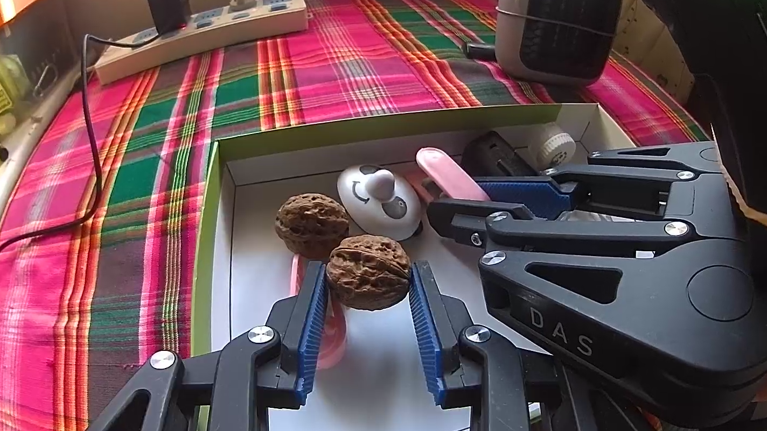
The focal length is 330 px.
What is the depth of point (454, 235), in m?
0.130
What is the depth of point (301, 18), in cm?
31.1
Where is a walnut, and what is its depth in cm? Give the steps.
Location: (368, 268)
Opposite edges: (326, 269), (409, 275)
Span in pixels = sqrt((409 - 326)^2 + (275 - 269)^2) = 83 px
True span ≈ 2.9 cm
Distance = focal length * true span / span in pixels = 330 * 2.9 / 83 = 11.5 cm
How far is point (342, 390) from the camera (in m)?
0.111
